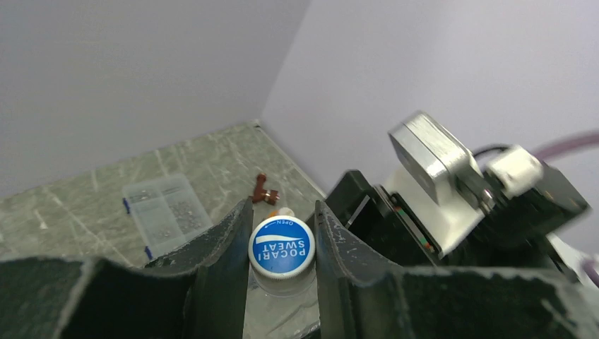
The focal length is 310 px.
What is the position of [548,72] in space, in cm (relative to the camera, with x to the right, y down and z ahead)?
(46.4, -18.4, 56.0)

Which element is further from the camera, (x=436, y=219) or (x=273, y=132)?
(x=273, y=132)

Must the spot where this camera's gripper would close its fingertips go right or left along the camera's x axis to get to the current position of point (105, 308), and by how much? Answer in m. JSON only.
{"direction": "left", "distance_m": 0.019}

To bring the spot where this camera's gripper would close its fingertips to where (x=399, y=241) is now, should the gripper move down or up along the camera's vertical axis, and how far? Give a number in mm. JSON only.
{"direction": "down", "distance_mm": 25}

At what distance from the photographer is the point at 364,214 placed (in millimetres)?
215

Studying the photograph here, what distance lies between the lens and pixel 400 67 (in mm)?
716

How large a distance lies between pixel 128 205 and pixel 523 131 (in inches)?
31.94

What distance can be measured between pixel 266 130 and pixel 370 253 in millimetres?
983

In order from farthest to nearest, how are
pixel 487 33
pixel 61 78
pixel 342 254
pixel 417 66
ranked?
pixel 417 66 > pixel 487 33 > pixel 61 78 > pixel 342 254

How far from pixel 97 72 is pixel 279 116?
548 millimetres

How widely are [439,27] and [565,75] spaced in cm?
24.7

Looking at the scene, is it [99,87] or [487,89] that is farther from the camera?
[487,89]

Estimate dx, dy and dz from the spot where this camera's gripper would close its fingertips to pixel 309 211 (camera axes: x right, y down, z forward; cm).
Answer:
(3.7, 9.6, 71.5)

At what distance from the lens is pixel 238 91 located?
0.857m

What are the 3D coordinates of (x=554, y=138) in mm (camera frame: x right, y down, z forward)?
(499, -65, 587)

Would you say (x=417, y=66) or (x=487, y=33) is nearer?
(x=487, y=33)

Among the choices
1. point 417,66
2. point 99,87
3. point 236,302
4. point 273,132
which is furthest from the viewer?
point 273,132

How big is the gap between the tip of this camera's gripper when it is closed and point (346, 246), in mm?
64

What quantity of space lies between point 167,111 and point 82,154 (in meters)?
0.194

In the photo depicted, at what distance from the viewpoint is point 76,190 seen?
624 millimetres

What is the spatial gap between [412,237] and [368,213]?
0.040 m

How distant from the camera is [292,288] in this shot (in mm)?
127

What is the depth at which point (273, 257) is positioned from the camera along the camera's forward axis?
124mm

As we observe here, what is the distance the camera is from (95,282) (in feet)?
0.121

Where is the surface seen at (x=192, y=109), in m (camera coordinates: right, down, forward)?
(-0.270, -0.157, 0.774)

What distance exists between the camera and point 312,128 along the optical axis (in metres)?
0.930

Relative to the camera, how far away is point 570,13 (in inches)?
20.47
